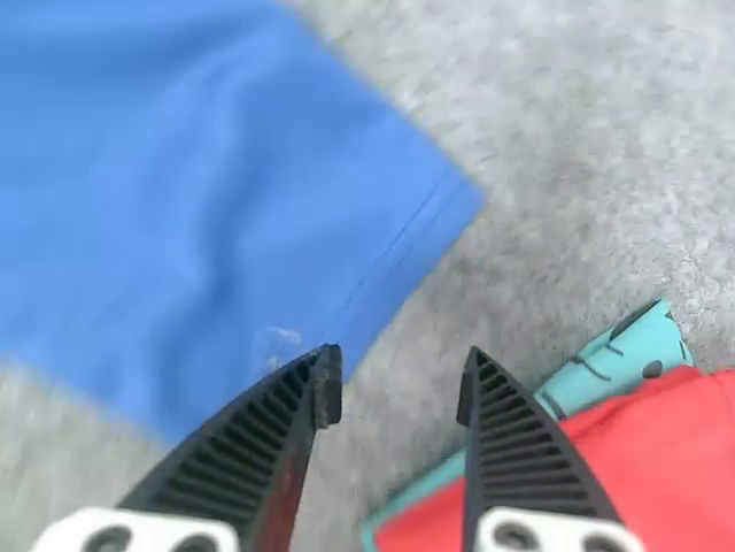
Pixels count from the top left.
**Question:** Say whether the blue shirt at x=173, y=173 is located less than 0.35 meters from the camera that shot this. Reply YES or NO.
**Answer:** YES

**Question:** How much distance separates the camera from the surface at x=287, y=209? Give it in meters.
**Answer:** 0.200

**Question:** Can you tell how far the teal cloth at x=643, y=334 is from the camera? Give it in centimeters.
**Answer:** 23.5

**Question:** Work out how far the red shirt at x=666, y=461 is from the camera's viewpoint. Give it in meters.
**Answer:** 0.205

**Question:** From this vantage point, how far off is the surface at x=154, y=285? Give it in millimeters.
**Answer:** 191

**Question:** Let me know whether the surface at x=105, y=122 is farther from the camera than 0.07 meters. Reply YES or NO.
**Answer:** YES

